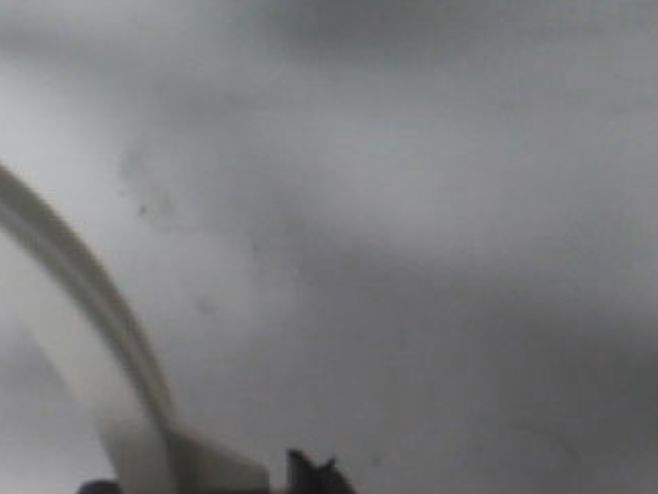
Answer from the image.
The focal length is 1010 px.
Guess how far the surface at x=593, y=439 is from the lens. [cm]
19.0 cm
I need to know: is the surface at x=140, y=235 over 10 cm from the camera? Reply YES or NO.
YES
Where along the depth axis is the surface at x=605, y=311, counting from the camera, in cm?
18.5 cm
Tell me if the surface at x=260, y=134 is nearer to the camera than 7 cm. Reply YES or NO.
NO
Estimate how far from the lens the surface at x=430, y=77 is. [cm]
17.3 cm
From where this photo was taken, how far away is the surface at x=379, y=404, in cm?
18.4 cm
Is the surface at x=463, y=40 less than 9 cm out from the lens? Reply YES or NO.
NO
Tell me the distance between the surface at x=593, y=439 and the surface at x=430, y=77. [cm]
7.2 cm
